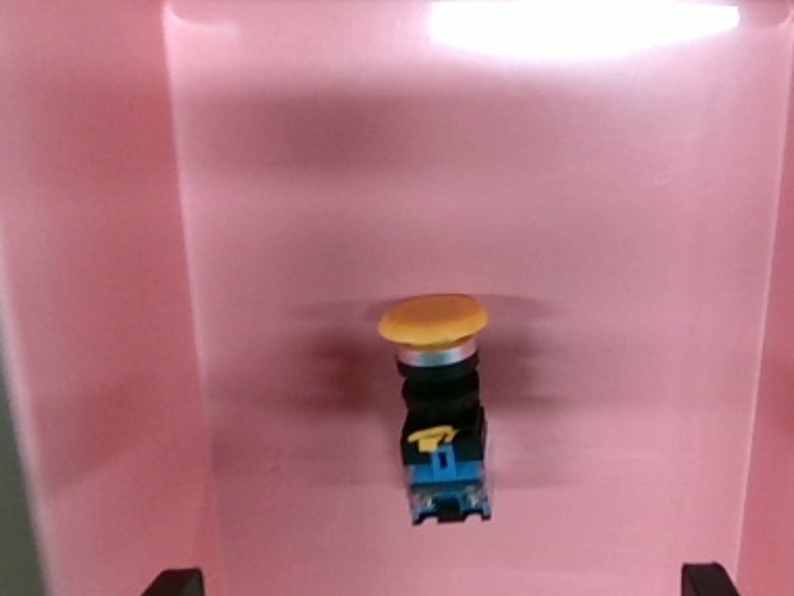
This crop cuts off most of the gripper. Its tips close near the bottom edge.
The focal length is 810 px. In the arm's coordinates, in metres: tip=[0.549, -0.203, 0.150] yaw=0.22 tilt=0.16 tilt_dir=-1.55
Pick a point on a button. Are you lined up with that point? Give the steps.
Button: at (434, 409)
Spot straight below the gripper: (476, 358)
Gap right in the image ≈ -0.014 m
Gap up in the image ≈ -0.017 m
Image right, in the arm's axes = (cos(yaw), sin(yaw)) = (cos(0.22), sin(0.22)) = (0.976, 0.218)
Image up, in the arm's axes = (-sin(yaw), cos(yaw)) = (-0.218, 0.976)
Move = gap right × image right + gap up × image up = -0.014 × (0.976, 0.218) + (-0.017) × (-0.218, 0.976) = (-0.010, -0.020) m
Goal = tip + move = (0.549, -0.203) + (-0.010, -0.020) = (0.539, -0.223) m
Length of the move = √((-0.010)² + (-0.020)²) = 0.022 m
Lined up (within 0.02 m)? 0.022 ≥ 0.02, so no
